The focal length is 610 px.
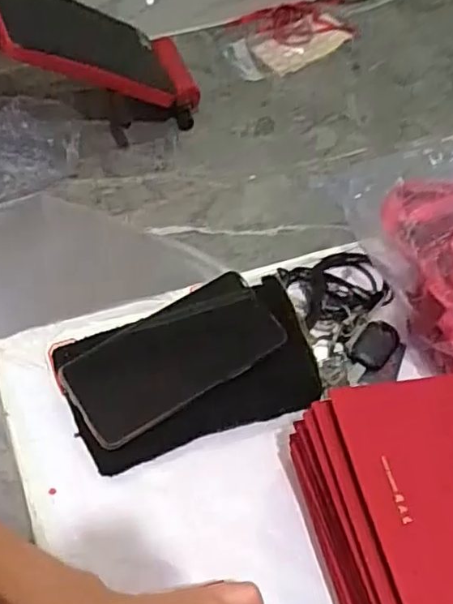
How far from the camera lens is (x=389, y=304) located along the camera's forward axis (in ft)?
1.789

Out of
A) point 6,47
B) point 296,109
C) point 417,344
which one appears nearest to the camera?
point 417,344

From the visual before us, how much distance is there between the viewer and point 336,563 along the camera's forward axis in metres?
0.387

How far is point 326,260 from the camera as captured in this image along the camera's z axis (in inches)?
22.25

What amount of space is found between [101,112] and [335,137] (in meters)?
0.610

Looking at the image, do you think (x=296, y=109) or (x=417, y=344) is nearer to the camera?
(x=417, y=344)

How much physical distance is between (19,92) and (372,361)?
1516 mm

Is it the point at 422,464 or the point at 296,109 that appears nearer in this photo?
the point at 422,464

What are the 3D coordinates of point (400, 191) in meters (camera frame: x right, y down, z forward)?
(0.144, -0.087, 0.560)

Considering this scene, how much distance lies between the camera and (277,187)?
1.668 meters

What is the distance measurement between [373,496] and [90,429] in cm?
20.0

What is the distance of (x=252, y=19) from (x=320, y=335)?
163.4cm

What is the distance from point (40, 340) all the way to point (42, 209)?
201 millimetres

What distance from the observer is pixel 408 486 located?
1.228 ft

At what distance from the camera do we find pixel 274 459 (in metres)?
0.460

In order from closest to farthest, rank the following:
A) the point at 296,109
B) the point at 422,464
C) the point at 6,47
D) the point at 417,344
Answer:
the point at 422,464
the point at 417,344
the point at 6,47
the point at 296,109

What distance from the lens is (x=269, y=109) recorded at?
5.781 ft

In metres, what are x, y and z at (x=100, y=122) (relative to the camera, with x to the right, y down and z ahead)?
(-0.336, -0.456, 1.672)

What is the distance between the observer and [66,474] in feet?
1.421

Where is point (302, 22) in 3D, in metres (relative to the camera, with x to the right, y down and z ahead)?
(0.198, -0.756, 1.901)

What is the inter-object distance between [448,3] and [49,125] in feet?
4.076

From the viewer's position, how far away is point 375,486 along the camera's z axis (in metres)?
0.372
